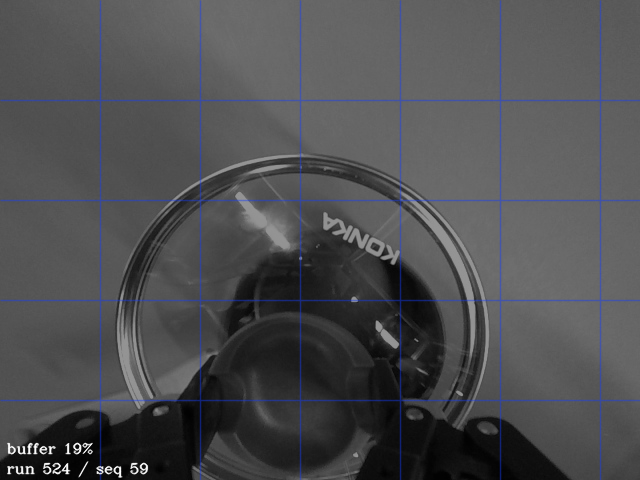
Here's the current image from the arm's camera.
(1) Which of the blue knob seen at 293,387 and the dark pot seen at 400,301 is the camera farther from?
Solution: The dark pot
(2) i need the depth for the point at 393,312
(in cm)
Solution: ~20.6 centimeters
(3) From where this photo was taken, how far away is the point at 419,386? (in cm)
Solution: ~20.2 centimeters
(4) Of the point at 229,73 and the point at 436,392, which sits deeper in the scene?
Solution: The point at 229,73
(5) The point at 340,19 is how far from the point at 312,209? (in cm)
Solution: ~16.0 centimeters
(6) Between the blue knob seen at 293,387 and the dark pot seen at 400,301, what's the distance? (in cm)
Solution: ~8.9 centimeters
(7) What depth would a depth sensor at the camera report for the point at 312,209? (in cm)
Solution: ~35.0 centimeters
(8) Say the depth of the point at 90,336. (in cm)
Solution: ~38.2 centimeters
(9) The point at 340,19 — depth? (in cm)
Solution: ~32.1 centimeters
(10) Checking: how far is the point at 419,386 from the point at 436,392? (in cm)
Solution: ~0.9 centimeters
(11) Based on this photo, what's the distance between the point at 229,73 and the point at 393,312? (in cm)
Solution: ~25.1 centimeters
